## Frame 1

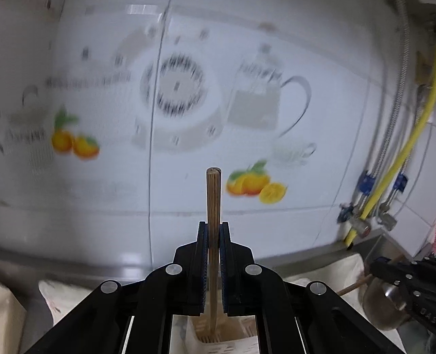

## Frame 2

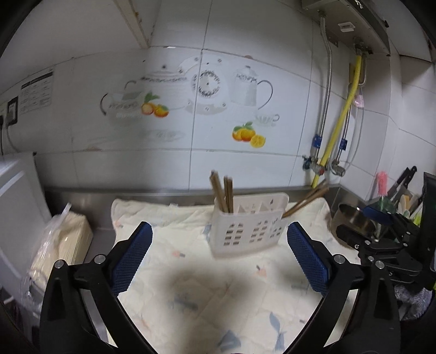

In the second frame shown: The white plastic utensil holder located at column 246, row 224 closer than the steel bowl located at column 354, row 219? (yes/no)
Yes.

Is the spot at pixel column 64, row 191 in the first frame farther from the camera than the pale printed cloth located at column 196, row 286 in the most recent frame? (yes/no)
No.

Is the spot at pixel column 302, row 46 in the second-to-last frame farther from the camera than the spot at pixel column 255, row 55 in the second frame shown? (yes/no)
No.

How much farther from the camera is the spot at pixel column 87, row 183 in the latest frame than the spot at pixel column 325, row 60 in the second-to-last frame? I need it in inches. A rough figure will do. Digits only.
5

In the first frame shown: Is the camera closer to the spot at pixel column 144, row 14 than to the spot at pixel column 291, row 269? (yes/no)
Yes.

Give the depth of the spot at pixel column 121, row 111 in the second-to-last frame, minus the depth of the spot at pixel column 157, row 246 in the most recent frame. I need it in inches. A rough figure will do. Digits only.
-7

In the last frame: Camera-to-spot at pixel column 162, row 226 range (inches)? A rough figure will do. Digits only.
16

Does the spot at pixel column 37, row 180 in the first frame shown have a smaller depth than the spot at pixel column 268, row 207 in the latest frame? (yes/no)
Yes.

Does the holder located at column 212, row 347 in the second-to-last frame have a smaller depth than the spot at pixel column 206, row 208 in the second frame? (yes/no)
Yes.

